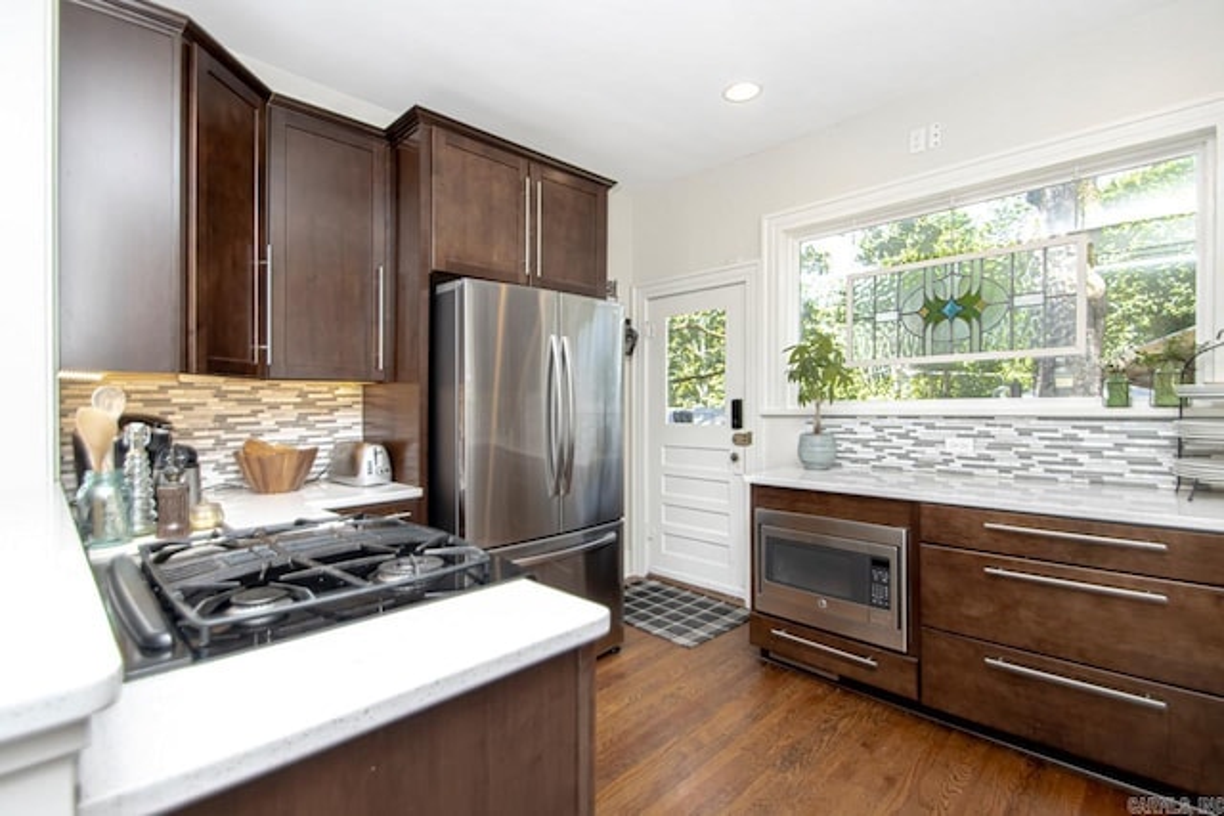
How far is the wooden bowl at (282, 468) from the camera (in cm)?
225.4
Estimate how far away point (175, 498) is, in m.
1.39
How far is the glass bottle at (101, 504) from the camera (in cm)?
122.9
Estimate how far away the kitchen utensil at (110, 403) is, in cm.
160.6
